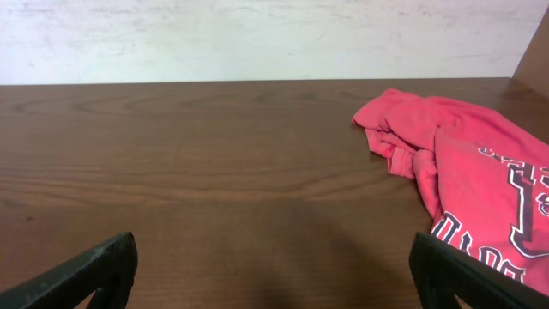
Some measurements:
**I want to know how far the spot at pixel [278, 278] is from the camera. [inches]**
9.7 inches

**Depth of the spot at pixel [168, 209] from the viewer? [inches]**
12.2 inches

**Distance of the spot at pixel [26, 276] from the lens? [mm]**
248 millimeters

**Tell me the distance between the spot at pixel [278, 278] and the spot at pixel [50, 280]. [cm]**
21.0 centimeters

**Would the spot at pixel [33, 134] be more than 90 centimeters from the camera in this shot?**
No

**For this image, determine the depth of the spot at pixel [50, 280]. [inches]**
2.4 inches

